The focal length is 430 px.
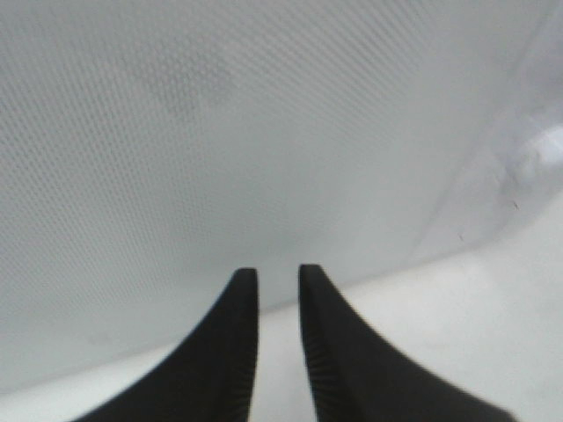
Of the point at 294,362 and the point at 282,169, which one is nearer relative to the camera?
the point at 282,169

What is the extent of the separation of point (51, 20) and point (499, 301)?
0.924ft

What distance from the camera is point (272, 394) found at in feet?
0.780

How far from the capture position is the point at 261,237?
0.184 meters

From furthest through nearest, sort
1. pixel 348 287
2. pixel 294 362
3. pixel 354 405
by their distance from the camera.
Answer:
pixel 348 287 → pixel 294 362 → pixel 354 405

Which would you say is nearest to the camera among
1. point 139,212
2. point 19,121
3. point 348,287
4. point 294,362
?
point 19,121

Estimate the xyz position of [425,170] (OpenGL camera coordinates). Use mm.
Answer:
(62, 9, -187)

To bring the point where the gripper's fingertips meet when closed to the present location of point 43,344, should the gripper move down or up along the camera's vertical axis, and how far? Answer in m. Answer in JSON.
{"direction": "down", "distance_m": 0.036}

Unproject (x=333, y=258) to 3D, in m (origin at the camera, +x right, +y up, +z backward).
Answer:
(0.028, -0.035, -0.226)

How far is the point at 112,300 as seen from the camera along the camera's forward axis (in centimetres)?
18.4

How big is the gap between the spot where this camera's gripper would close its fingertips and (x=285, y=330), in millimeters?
148

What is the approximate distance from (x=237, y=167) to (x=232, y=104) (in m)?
0.027

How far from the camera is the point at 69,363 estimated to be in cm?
22.0

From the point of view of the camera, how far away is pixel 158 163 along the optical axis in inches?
5.24

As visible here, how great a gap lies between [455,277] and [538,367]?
0.066m

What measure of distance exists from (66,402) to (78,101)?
0.634ft

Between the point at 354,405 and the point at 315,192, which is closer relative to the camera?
the point at 354,405

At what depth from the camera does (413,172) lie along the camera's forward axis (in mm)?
184

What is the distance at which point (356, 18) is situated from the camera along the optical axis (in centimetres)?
11.8

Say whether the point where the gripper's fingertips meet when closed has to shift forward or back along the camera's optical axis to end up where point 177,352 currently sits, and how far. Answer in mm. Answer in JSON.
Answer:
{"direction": "back", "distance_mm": 41}

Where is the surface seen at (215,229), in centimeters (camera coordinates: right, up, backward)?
(-2.5, -1.4, -16.8)

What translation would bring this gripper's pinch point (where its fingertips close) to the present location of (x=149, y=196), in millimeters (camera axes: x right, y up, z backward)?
(-43, 30, -22)

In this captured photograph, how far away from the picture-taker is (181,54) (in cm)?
10.9

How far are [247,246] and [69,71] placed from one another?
0.104 meters

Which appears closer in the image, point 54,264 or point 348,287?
point 54,264

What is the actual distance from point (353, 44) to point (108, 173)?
8.1 cm

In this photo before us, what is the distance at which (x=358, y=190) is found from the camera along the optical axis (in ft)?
0.594
